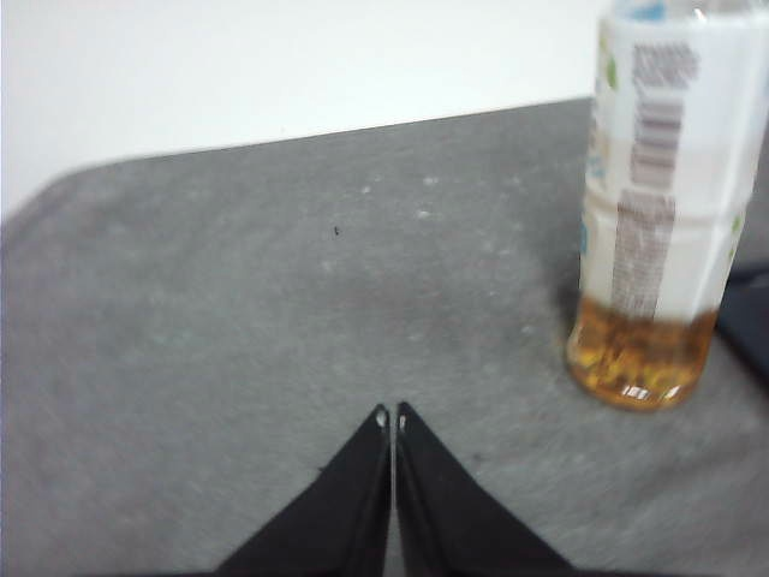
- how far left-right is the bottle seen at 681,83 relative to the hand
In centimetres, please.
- Right 9.6 cm
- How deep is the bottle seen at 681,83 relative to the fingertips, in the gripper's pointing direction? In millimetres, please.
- ~91 mm
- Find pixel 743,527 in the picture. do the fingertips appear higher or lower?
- Higher
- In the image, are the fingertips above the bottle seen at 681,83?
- No
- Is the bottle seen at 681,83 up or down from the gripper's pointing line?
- Up
